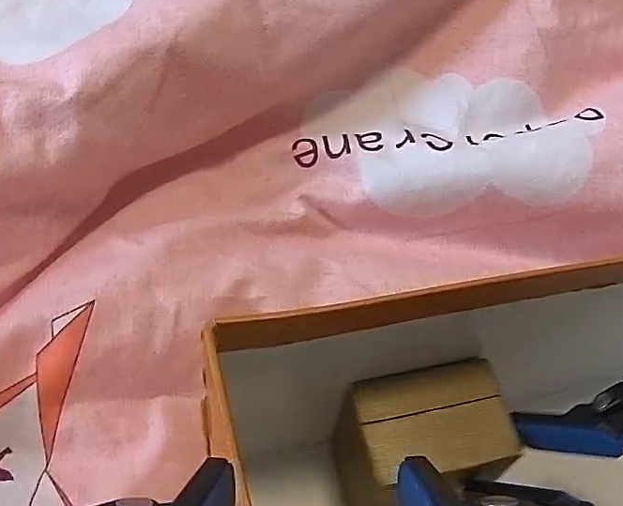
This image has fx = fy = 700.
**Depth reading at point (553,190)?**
14 inches

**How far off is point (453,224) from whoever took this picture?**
14 inches

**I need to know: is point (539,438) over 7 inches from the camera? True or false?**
true

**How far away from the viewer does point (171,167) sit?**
14 inches

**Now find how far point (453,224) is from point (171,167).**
6 inches

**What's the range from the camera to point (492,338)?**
10 inches

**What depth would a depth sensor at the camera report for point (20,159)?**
11 inches

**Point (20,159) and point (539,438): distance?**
10 inches

